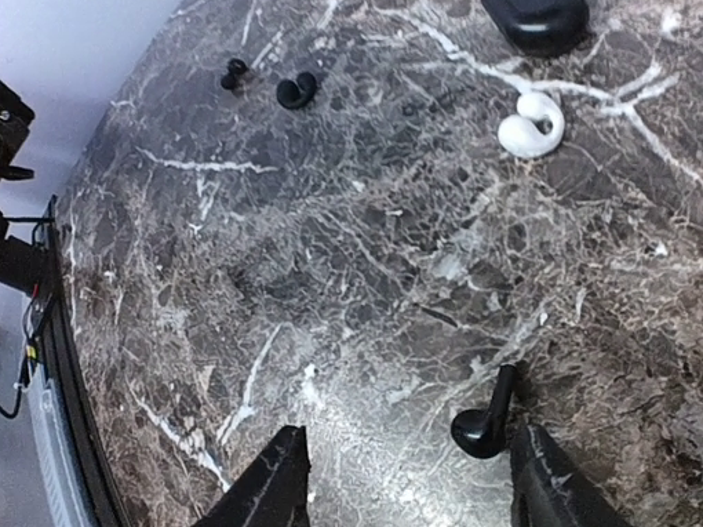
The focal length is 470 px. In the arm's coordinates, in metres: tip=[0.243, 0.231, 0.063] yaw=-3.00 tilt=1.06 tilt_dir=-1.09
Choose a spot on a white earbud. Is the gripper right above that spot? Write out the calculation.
White earbud: pixel (521, 138)
Going straight down, the gripper lands at: (489, 449)
Gap right in the image ~ 0.022 m
Gap up in the image ~ 0.106 m
Image right, in the arm's axes = (cos(yaw), sin(yaw)) = (cos(-3.00), sin(-3.00)) = (-0.990, -0.141)
Image up, in the arm's axes = (-sin(yaw), cos(yaw)) = (0.141, -0.990)
Move = gap right * image right + gap up * image up = 0.022 * (-0.990, -0.141) + 0.106 * (0.141, -0.990) = (-0.007, -0.108) m
Goal = tip + move = (0.243, 0.231) + (-0.007, -0.108) = (0.236, 0.123) m
Length of the move = sqrt((-0.007)**2 + (-0.108)**2) = 0.108 m
Lined up (within 0.02 m)? 0.108 >= 0.02, so no
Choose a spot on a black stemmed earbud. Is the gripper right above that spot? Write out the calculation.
Black stemmed earbud: pixel (479, 432)
Going straight down, the gripper lands at: (489, 449)
Gap right in the image ~ -0.002 m
Gap up in the image ~ 0.005 m
Image right, in the arm's axes = (cos(yaw), sin(yaw)) = (cos(-3.00), sin(-3.00)) = (-0.990, -0.141)
Image up, in the arm's axes = (-sin(yaw), cos(yaw)) = (0.141, -0.990)
Move = gap right * image right + gap up * image up = -0.002 * (-0.990, -0.141) + 0.005 * (0.141, -0.990) = (0.003, -0.005) m
Goal = tip + move = (0.243, 0.231) + (0.003, -0.005) = (0.246, 0.226) m
Length of the move = sqrt(0.003**2 + (-0.005)**2) = 0.006 m
Lined up (within 0.02 m)? 0.006 < 0.02, so yes
